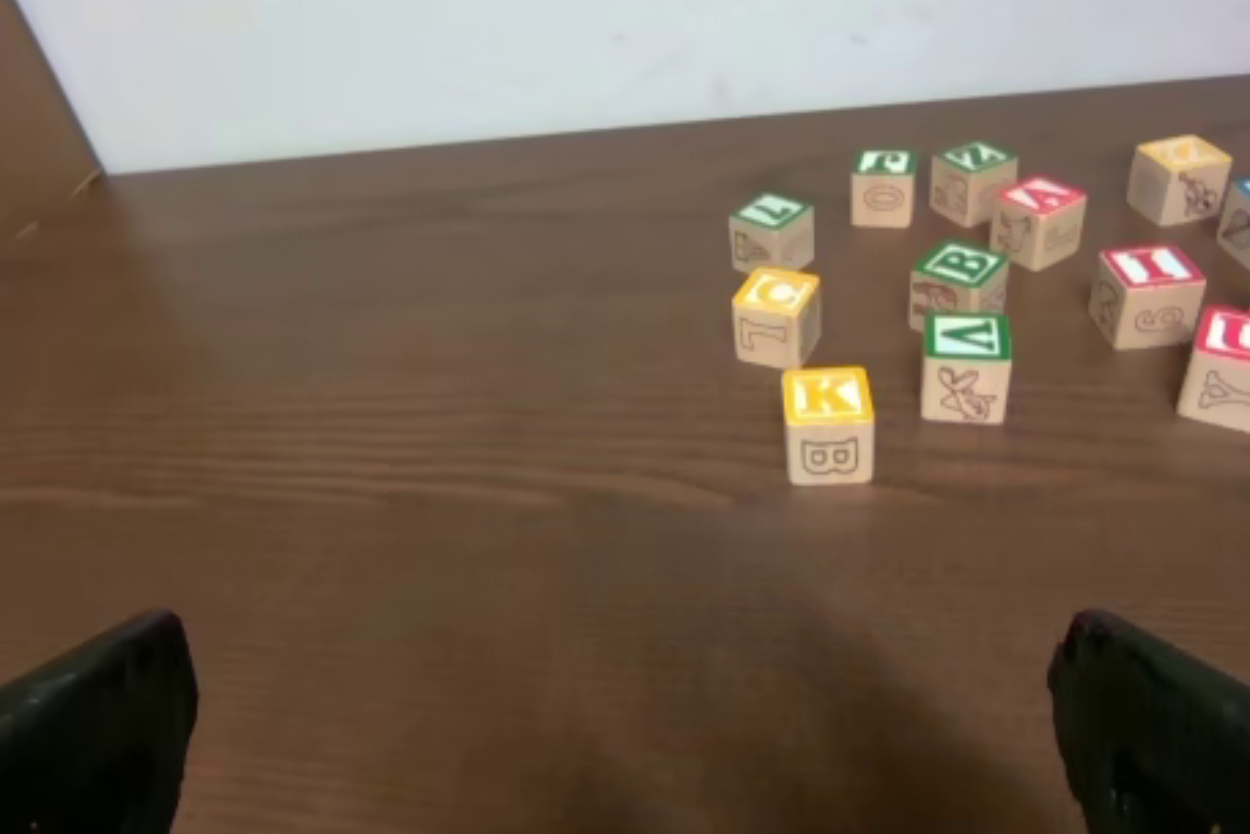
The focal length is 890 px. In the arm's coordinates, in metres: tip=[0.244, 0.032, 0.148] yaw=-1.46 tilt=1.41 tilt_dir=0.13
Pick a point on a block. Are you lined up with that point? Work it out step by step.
Block: at (1245, 344)
Going straight down, the gripper lands: below the image
Offset right in the image ≈ 0.205 m
Offset up in the image ≈ 0.193 m
Image right, in the arm's axes = (cos(yaw), sin(yaw)) = (cos(-1.46), sin(-1.46)) = (0.111, -0.994)
Image up, in the arm's axes = (-sin(yaw), cos(yaw)) = (0.994, 0.111)
Move = offset right × image right + offset up × image up = 0.205 × (0.111, -0.994) + 0.193 × (0.994, 0.111) = (0.215, -0.182) m
New position = tip + move = (0.244, 0.032) + (0.215, -0.182) = (0.459, -0.150) m
Distance to move = √(0.215² + (-0.182)²) = 0.282 m
Lined up (within 0.02 m)? 0.282 ≥ 0.02, so no
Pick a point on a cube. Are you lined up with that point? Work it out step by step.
Cube: at (966, 390)
Going straight down, the gripper lands: below the image
Offset right in the image ≈ 0.113 m
Offset up in the image ≈ 0.202 m
Image right, in the arm's axes = (cos(yaw), sin(yaw)) = (cos(-1.46), sin(-1.46)) = (0.111, -0.994)
Image up, in the arm's axes = (-sin(yaw), cos(yaw)) = (0.994, 0.111)
Move = offset right × image right + offset up × image up = 0.113 × (0.111, -0.994) + 0.202 × (0.994, 0.111) = (0.213, -0.090) m
New position = tip + move = (0.244, 0.032) + (0.213, -0.090) = (0.457, -0.058) m
Distance to move = √(0.213² + (-0.090)²) = 0.231 m
Lined up (within 0.02 m)? 0.231 ≥ 0.02, so no
